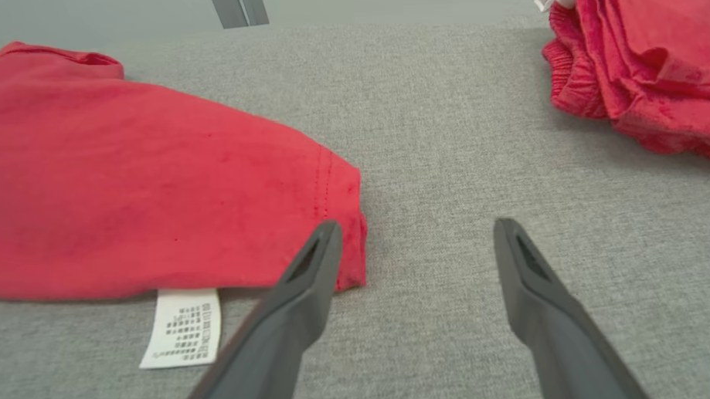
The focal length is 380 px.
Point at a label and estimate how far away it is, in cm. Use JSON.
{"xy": [185, 338], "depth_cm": 13.7}
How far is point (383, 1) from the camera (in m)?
0.607
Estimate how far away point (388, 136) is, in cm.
20.4
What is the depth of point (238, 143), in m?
0.163
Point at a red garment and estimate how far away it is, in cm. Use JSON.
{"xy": [106, 189], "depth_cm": 15.5}
